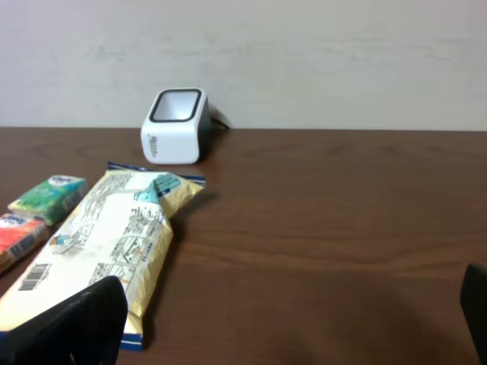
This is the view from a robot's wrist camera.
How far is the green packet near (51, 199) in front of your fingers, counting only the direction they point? Around 27 cm.
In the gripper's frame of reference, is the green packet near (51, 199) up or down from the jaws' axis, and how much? 11 cm down.
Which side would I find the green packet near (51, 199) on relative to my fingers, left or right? Left.
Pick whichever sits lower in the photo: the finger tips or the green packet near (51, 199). The finger tips.
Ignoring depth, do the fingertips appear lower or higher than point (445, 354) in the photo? Higher.
